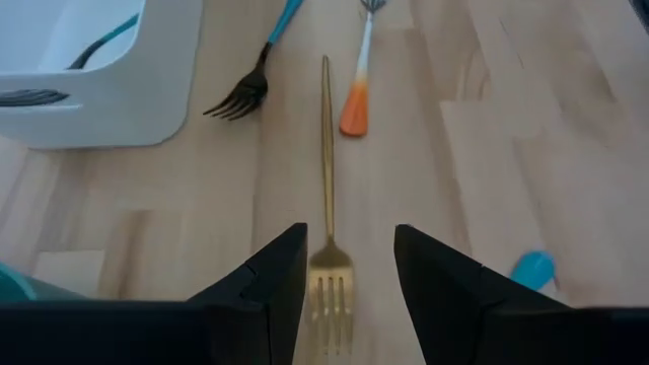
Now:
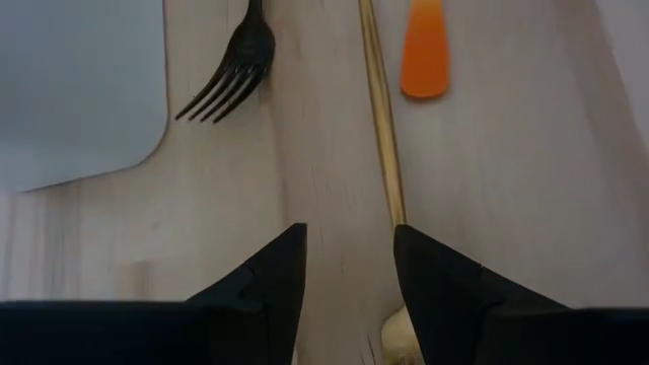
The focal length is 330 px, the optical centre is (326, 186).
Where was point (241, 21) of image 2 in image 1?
[249, 73]
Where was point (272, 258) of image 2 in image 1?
on the gripper
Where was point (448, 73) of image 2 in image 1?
[367, 124]
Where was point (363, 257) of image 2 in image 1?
[306, 218]
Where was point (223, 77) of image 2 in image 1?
[230, 101]
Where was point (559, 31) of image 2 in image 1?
[424, 115]
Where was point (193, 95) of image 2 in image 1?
[205, 109]
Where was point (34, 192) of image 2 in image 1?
[54, 152]
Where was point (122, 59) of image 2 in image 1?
[156, 76]
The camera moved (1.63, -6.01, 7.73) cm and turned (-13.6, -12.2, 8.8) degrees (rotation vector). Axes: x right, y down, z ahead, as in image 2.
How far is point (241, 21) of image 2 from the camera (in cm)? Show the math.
In image 1: (249, 73)
Lens distortion: small
With the camera's turn undone = (249, 73) rotated by (13.6, 12.2, -8.8) degrees = (292, -9)
Parallax in x = 292 - 241 = 51 px
Pixels from centre = 292 - 326 = -34 px
Depth = (focal length * move right - pixels from centre * move ahead) / parallax = (330 * 1.63 - (-34) * 7.73) / 51 = (537.9 - (-262.82)) / 51 = 800.72 / 51 = 15.7 cm
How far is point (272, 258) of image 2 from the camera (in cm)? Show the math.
In image 1: it moves with the camera, so can't triangulate
Depth by eye: about 7.8 cm
